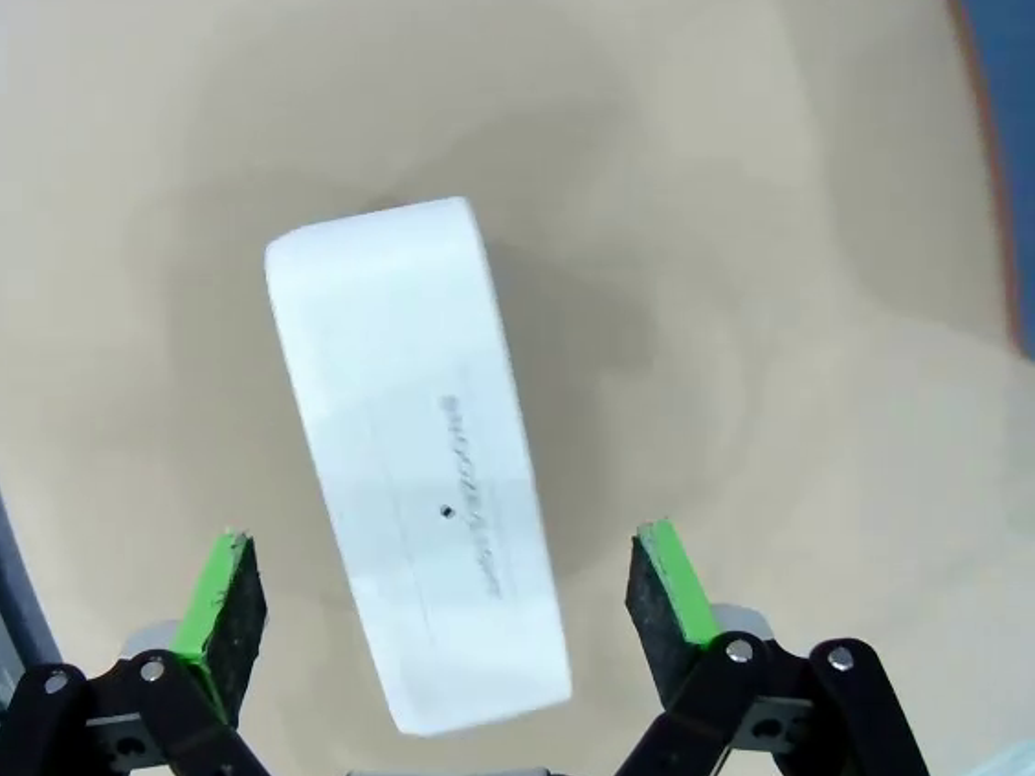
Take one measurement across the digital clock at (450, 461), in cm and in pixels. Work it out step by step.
Actual span ≈ 4.6 cm
Edges: (322, 492), (527, 444)
Span in the image = √((527 - 322)² + (492 - 444)²) = 211 px
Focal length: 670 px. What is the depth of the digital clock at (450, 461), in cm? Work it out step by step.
Depth = focal length × actual span / span in the image = 670 × 4.6 / 211 = 14.6 cm
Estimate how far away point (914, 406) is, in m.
0.213
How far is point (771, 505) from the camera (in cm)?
21.8
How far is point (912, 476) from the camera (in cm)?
21.7
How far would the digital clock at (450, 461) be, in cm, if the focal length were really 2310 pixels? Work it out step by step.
Depth = focal length × actual span / span in the image = 2310 × 4.6 / 211 = 50.4 cm
